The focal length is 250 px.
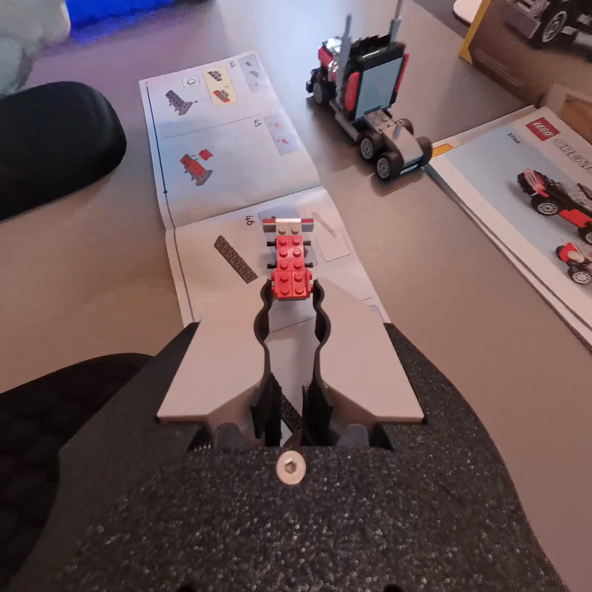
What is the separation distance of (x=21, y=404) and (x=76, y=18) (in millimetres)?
424

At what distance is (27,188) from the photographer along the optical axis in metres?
0.19

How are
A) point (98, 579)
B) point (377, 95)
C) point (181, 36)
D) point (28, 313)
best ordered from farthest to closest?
point (181, 36)
point (377, 95)
point (28, 313)
point (98, 579)

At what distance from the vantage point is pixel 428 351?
15.1cm

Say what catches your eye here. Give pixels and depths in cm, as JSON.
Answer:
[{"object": "open instruction sheet", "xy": [224, 179], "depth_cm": 20.6}]

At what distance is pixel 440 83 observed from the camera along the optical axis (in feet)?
0.79

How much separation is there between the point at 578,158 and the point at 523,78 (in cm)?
8.9

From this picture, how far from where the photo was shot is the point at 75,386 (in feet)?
0.43

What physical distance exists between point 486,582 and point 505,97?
1.120 feet

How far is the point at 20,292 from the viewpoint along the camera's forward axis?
0.571 ft

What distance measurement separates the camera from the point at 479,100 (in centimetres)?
23.1

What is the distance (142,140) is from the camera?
0.23 metres

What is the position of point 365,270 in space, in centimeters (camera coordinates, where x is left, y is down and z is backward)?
(-4.8, -1.8, -17.2)

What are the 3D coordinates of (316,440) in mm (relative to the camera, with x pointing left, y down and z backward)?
(-11, 78, -134)

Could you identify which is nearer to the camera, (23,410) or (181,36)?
(23,410)

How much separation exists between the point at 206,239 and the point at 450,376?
185 millimetres

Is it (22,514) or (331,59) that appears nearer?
(22,514)

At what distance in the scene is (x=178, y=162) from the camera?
0.21 metres
